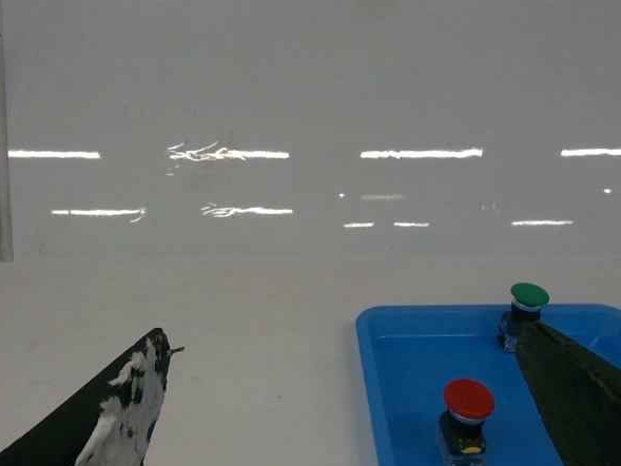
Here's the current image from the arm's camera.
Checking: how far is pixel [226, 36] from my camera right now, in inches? about 25.3 inches
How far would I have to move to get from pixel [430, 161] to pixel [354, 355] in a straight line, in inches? about 13.6 inches
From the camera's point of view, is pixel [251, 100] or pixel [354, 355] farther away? pixel [251, 100]
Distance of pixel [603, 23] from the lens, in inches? about 25.5 inches
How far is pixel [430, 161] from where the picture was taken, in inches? about 26.2 inches
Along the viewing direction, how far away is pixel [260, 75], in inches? about 25.5 inches
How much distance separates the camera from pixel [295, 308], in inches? about 21.9 inches
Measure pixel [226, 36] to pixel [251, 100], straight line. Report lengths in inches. about 4.0 inches
